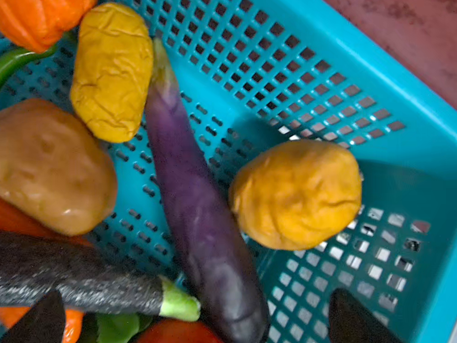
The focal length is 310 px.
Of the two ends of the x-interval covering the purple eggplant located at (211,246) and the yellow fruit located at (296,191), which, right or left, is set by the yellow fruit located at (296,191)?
Right
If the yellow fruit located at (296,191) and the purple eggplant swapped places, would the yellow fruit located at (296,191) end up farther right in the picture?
No
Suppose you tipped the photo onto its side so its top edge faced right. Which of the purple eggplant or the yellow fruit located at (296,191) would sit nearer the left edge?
The purple eggplant
